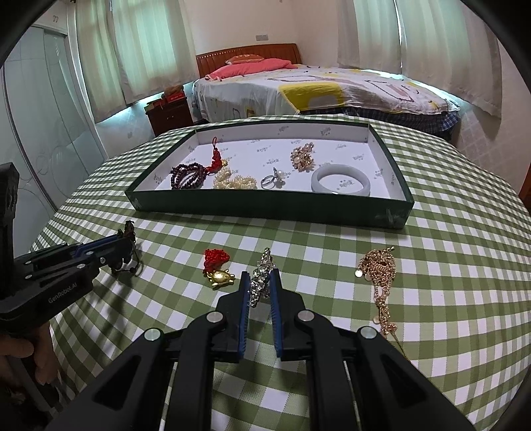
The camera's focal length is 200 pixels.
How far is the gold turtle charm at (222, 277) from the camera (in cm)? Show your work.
Physical span ≈ 2.1 cm
Opposite edges: (208, 279), (235, 276)
Span in pixels = √((235 - 208)² + (279 - 276)²) = 27 px
Depth = focal length × physical span / span in pixels = 200 × 2.1 / 27 = 15.6 cm
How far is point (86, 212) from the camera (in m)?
0.292
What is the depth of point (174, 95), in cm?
164.9
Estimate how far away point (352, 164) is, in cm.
24.4
